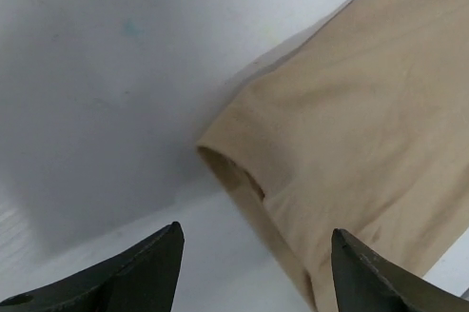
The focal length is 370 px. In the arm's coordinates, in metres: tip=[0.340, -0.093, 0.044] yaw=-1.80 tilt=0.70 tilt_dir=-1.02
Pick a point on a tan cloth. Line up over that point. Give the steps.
Tan cloth: pixel (389, 132)
Where the gripper would land: (219, 201)
Offset right in the picture ≈ 0.108 m
Offset up in the picture ≈ 0.021 m
Picture right, in the arm's axes = (cos(yaw), sin(yaw)) = (cos(-1.80), sin(-1.80)) = (-0.227, -0.974)
Picture up, in the arm's axes = (-sin(yaw), cos(yaw)) = (0.974, -0.227)
Move = offset right × picture right + offset up × picture up = 0.108 × (-0.227, -0.974) + 0.021 × (0.974, -0.227) = (-0.004, -0.110) m
New position = tip + move = (0.340, -0.093) + (-0.004, -0.110) = (0.336, -0.203) m
Length of the move = √((-0.004)² + (-0.110)²) = 0.110 m
Lined up already (within 0.02 m)? 0.110 ≥ 0.02, so no
